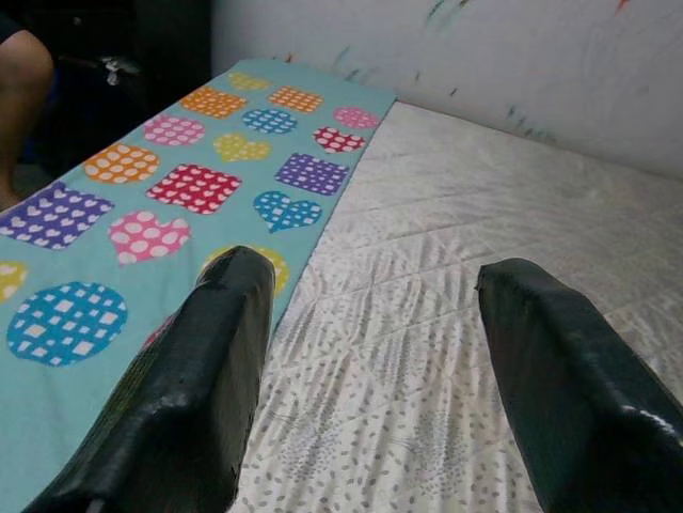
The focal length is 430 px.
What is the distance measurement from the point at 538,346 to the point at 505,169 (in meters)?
1.159

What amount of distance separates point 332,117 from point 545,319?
1.160m

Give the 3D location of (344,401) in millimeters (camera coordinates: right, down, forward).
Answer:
(4, 184, 542)

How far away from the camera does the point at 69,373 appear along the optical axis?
50.4 centimetres

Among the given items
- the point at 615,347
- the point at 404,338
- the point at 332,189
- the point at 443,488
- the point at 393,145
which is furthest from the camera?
the point at 393,145

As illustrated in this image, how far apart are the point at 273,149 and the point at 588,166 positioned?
0.915m

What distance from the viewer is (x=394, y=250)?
31.03 inches

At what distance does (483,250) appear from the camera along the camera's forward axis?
0.838m

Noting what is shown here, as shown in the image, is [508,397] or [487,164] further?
[487,164]

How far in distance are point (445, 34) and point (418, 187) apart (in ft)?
1.896

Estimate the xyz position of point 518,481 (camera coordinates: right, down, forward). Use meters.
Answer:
(0.204, 0.263, 0.502)

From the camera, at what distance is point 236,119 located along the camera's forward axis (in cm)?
105.4

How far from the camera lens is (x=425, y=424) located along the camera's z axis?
1.761 ft

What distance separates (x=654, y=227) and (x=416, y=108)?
0.717 metres

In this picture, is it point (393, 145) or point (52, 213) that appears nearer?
point (52, 213)

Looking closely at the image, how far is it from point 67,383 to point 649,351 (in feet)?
2.764

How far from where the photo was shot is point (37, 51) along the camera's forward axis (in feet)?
3.102

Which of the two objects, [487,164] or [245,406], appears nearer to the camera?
[245,406]

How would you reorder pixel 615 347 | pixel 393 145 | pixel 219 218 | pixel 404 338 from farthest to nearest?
pixel 393 145 > pixel 219 218 > pixel 404 338 > pixel 615 347

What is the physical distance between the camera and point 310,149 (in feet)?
3.339

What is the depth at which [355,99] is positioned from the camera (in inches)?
50.61

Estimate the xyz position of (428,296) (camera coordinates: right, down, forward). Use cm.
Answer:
(14.2, 7.1, 71.2)

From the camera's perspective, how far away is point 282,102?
1176mm
